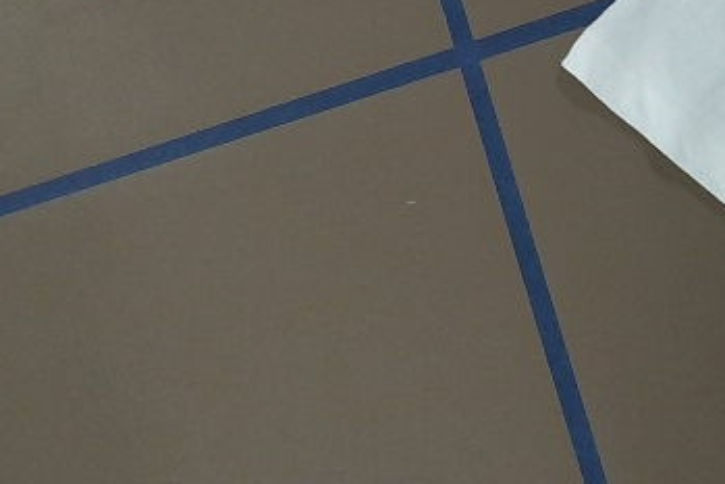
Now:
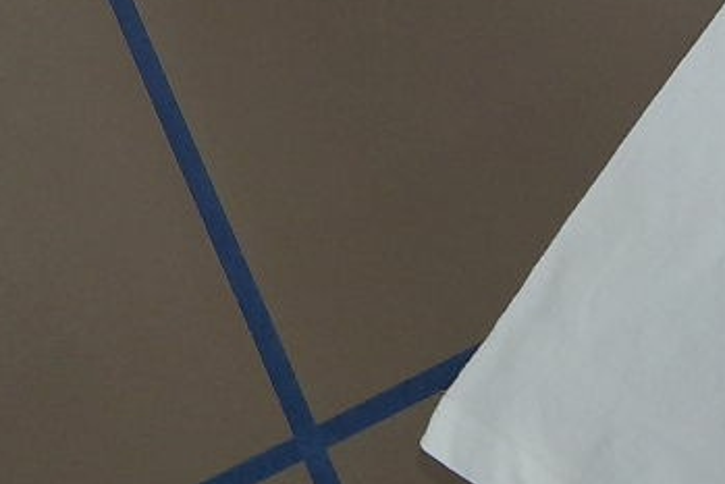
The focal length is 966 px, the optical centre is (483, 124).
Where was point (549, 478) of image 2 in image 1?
[667, 107]
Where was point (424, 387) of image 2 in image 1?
[570, 21]
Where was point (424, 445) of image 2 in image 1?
[565, 65]
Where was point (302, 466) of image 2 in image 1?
[458, 71]
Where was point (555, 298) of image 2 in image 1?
out of view
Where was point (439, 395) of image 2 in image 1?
[582, 28]
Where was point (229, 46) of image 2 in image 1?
out of view
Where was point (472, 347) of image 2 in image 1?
out of view
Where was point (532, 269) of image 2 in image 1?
out of view
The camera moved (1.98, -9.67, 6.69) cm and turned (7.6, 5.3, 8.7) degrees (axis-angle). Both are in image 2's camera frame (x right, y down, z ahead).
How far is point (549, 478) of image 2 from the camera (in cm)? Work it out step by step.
Match in image 1: (667, 107)
Lens distortion: small
Corrected for the turn = (667, 107) rotated by (-7.6, -5.3, -8.7) degrees = (582, 214)
Shift in y = 214 - 478 = -264 px
Pixels from centre = 214 - 124 = 90 px
Depth = (focal length · move down - pixels from centre · move ahead) / shift = (966 · (-9.67) - 90 · 6.69) / (-264) = (-9341.22 - 602.1) / (-264) = -9943.32 / (-264) = 37.7 cm
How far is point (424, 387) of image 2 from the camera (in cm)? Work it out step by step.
Match in image 1: (570, 21)
Lens distortion: small
Corrected for the turn = (570, 21) rotated by (-7.6, -5.3, -8.7) degrees = (474, 144)
Shift in y = 144 - 387 = -243 px
Pixels from centre = 144 - 124 = 20 px
Depth = (focal length · move down - pixels from centre · move ahead) / shift = (966 · (-9.67) - 20 · 6.69) / (-243) = (-9341.22 - 133.8) / (-243) = -9475.02 / (-243) = 39.0 cm
